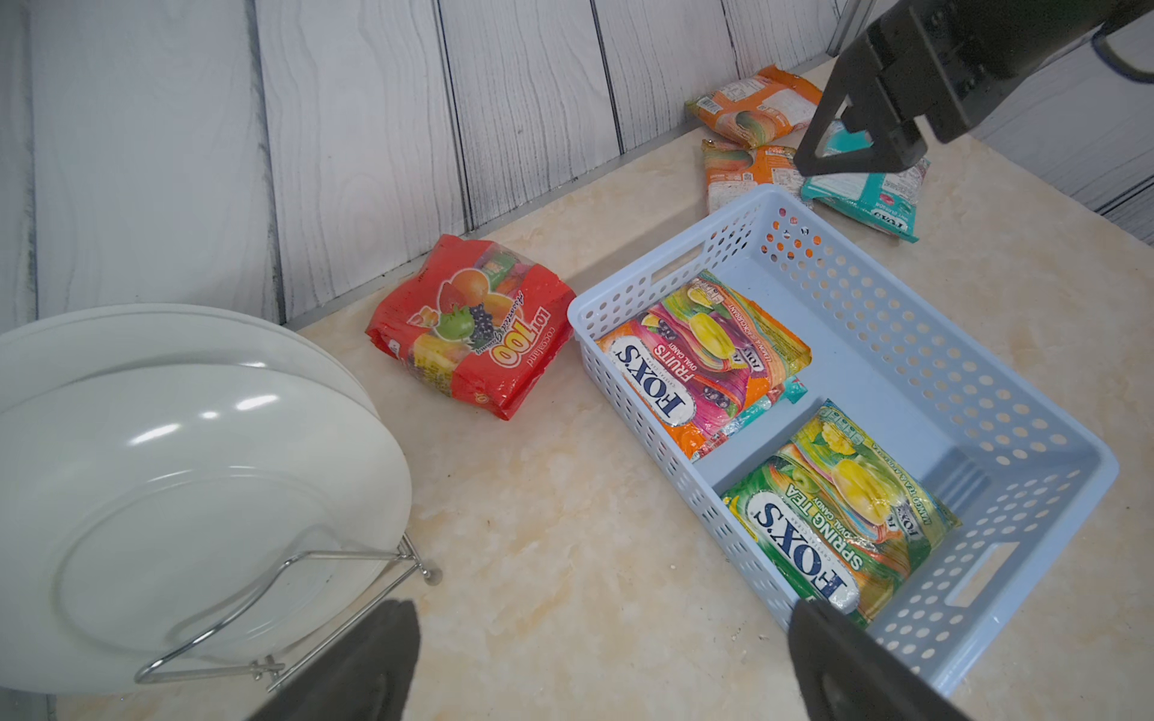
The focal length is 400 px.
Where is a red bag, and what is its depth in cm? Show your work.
Location: (475, 326)
Opposite edges: (416, 274), (544, 368)
Apparent size = sqrt((544 - 416)^2 + (368 - 274)^2) = 159 px
Actual size: about 14.9 cm
Depth = focal length * actual size / apparent size = 400 * 14.9 / 159 = 37.5 cm
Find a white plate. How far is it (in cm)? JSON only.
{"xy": [178, 474], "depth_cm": 18.0}
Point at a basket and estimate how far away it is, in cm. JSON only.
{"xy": [979, 437], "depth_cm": 34.1}
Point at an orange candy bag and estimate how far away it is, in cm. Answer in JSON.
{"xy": [763, 106], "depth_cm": 52.4}
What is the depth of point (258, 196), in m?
0.352
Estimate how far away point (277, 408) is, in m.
0.201
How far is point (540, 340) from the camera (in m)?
0.359
